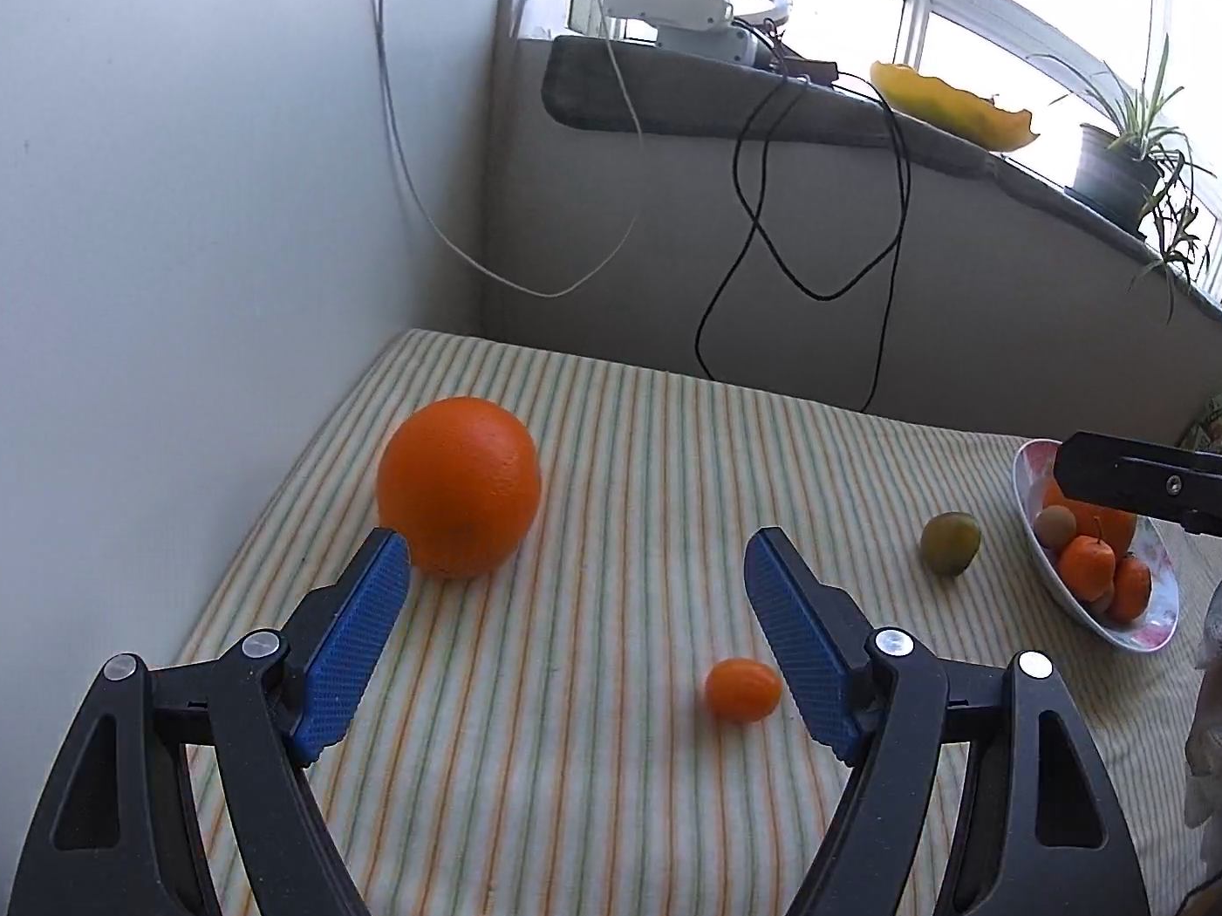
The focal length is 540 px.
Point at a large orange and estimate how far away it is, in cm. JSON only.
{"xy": [460, 485], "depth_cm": 17.9}
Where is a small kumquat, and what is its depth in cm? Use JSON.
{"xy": [743, 690], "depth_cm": 15.7}
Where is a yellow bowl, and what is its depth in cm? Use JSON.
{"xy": [951, 105], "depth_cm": 38.2}
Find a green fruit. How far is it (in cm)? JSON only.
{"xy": [951, 542], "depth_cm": 21.0}
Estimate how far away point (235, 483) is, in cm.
19.1
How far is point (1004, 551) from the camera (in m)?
0.23
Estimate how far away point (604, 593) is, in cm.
20.5
